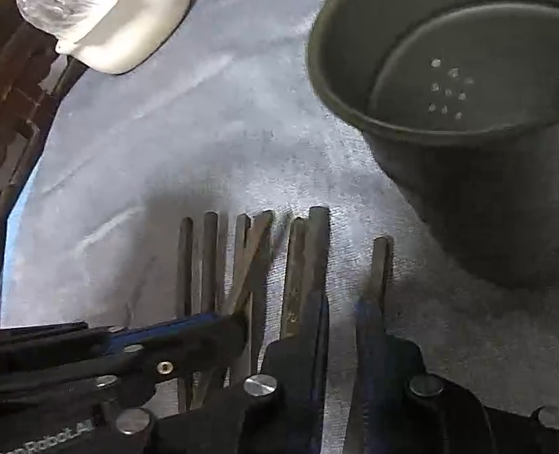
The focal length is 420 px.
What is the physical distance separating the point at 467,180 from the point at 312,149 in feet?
0.487

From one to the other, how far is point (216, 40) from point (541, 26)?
30.0 centimetres

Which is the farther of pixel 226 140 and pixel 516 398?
pixel 226 140

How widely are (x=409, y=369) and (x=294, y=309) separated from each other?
0.093 m

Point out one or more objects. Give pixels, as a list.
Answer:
- cup (493, 97)

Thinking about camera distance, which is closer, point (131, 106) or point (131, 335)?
point (131, 335)

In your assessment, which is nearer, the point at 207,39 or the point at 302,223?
the point at 302,223

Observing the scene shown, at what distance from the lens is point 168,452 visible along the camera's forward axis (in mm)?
71

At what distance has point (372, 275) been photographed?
0.548 feet

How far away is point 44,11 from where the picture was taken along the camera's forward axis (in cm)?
35.0

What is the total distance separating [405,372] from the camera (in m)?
0.088

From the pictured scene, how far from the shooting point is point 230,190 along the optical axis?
24.0cm

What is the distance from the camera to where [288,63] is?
26.3 centimetres

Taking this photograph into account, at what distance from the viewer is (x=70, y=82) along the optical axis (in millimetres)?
588

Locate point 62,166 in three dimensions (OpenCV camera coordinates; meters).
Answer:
(-0.247, -0.062, 0.423)

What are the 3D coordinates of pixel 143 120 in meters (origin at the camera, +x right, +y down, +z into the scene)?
(-0.123, -0.092, 0.350)

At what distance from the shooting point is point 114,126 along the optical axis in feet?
1.255

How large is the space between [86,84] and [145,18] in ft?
0.596
